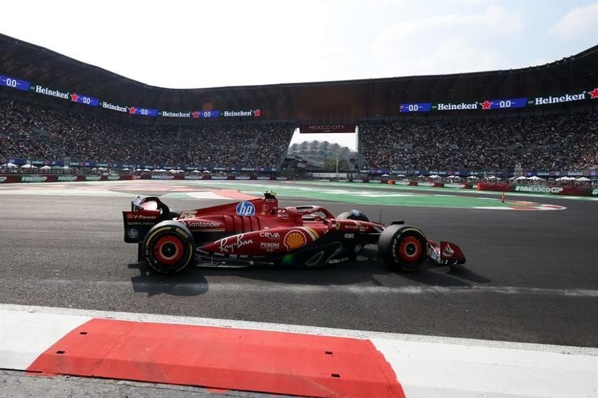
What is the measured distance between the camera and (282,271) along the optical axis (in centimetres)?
554

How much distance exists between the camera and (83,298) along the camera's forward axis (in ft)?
13.5

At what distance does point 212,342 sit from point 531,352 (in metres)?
2.77

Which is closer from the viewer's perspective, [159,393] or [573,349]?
[159,393]

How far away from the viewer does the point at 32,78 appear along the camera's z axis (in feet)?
150

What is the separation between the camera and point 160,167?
5894cm

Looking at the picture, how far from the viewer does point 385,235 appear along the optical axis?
224 inches

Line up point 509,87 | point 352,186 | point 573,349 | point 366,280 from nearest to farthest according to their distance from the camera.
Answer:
point 573,349
point 366,280
point 352,186
point 509,87

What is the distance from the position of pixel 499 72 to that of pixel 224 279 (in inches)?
1971

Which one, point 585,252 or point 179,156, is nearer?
point 585,252

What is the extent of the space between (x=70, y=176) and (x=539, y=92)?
54180mm

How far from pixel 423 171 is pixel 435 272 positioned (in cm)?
4612

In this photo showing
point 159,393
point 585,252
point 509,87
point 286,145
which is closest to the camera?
point 159,393

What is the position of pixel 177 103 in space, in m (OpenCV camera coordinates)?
(-21.12, -16.58, 63.38)

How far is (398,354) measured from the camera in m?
3.07

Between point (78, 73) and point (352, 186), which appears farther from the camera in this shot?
point (78, 73)

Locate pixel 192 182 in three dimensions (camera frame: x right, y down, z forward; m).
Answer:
(-11.48, -1.78, 39.50)

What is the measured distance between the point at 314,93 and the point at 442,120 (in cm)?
1938

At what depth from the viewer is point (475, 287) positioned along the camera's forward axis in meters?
5.02

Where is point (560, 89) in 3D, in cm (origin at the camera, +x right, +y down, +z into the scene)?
(3194, -1341, 4456)

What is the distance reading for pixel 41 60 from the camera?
140 feet

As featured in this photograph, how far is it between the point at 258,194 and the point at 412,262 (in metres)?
16.3

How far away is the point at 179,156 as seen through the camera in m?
61.8
